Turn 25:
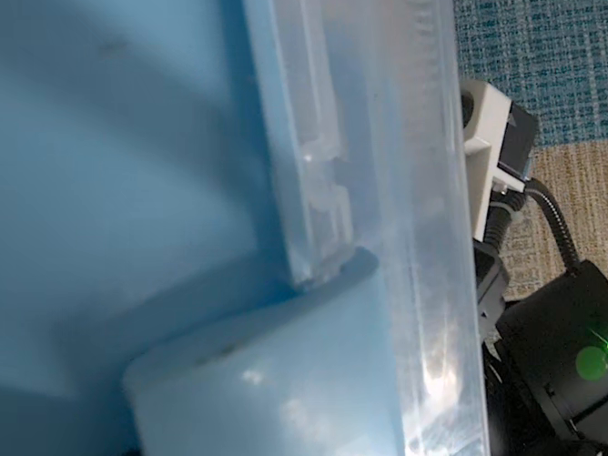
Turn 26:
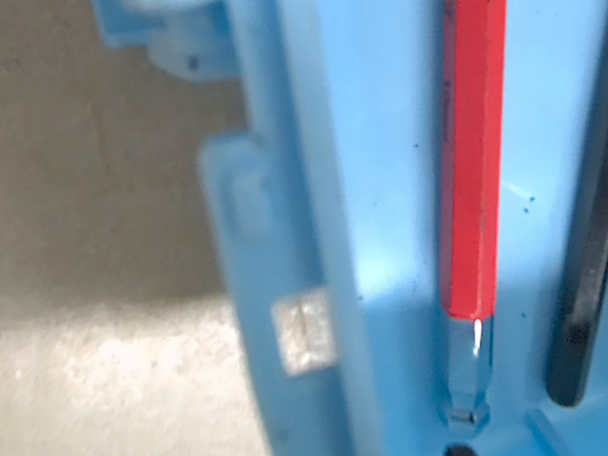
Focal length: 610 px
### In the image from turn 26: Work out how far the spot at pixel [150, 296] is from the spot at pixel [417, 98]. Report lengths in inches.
2.4 inches

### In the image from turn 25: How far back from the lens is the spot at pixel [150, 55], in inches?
3.6 inches

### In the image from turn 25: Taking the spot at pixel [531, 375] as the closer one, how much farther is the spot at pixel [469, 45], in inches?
13.7 inches

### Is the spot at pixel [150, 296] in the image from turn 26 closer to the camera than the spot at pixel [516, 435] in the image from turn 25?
yes

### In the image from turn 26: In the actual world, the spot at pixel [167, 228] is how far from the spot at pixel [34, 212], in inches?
0.9 inches

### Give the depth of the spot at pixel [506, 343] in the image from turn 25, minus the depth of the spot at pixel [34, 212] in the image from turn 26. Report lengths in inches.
7.0 inches

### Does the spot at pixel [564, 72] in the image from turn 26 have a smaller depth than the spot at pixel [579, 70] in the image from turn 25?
yes

